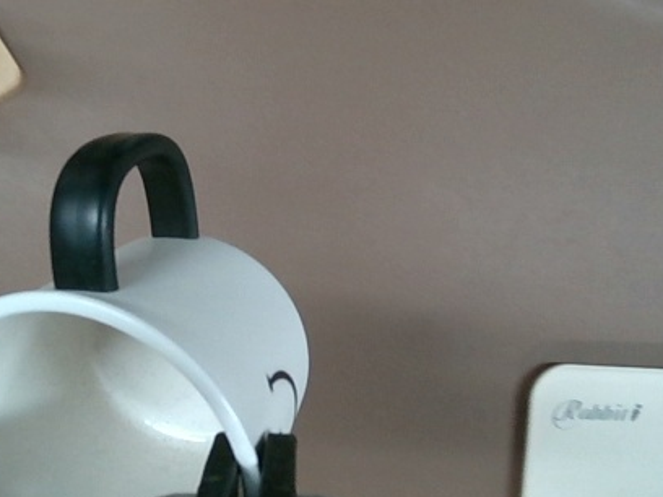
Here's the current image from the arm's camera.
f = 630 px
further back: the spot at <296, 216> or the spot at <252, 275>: spot at <296, 216>
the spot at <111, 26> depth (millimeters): 518
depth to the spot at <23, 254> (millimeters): 508
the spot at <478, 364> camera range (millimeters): 579
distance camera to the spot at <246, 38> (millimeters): 538
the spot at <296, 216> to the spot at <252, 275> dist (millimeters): 369
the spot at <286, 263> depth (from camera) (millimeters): 548
